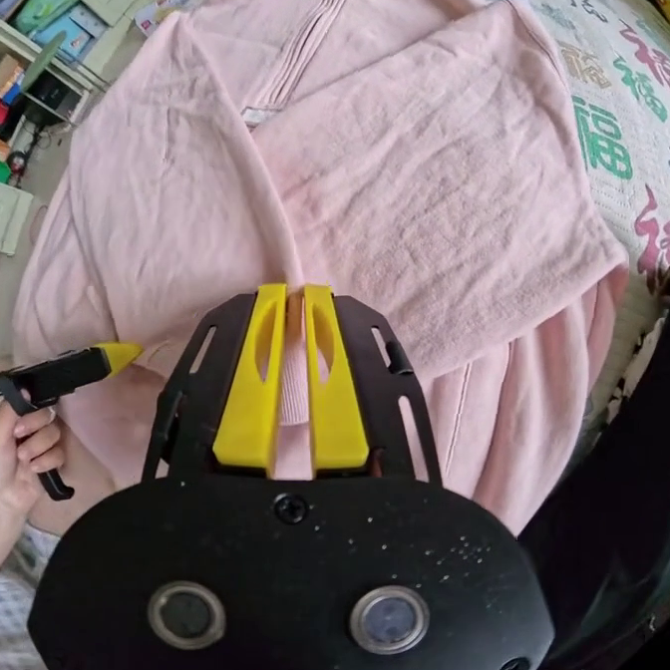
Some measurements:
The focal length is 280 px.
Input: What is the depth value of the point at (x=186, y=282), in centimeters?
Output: 18.2 centimeters.
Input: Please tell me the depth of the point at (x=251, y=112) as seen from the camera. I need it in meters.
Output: 0.187 meters.
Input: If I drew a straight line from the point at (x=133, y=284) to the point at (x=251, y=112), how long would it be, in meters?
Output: 0.188 meters.
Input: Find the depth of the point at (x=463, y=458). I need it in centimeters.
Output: 18.1 centimeters.
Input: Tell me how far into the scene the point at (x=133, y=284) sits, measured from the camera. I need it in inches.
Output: 7.4 inches.
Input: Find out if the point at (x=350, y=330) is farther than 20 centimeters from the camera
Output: No.
